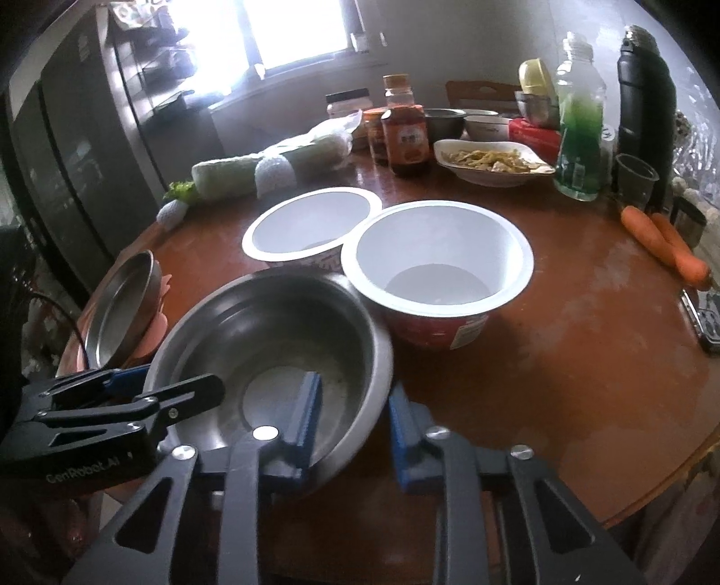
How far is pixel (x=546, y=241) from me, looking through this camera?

Approximately 21.3 cm.

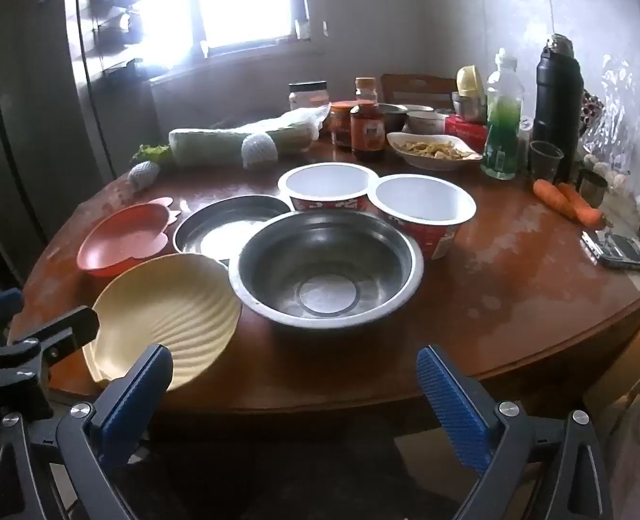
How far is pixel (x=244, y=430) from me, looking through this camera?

Approximately 17.2 cm.

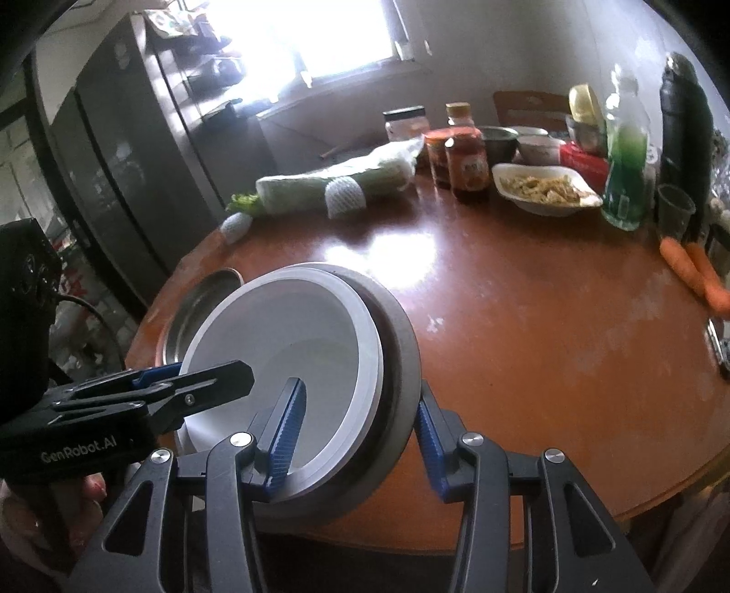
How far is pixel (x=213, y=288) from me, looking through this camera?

Approximately 30.9 cm.

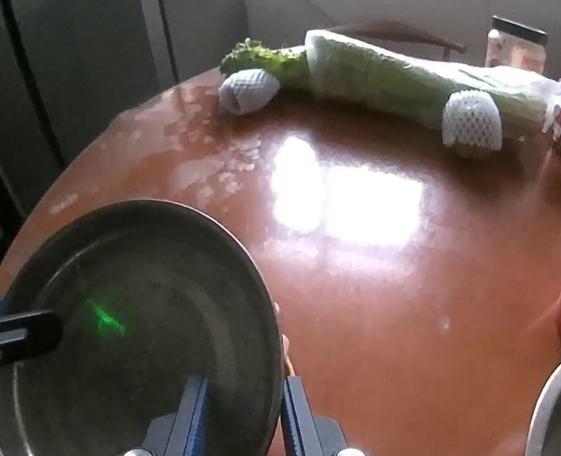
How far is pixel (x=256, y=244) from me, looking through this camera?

Approximately 25.7 cm.

